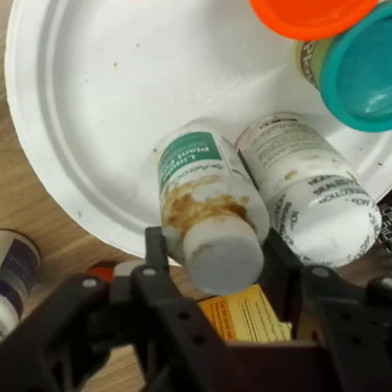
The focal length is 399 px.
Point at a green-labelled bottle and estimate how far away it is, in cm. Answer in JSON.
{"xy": [205, 179], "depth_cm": 15.8}
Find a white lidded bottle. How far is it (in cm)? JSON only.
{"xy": [297, 169], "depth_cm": 16.6}
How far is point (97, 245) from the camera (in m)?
0.271
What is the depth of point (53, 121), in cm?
20.5
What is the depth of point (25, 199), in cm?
25.4
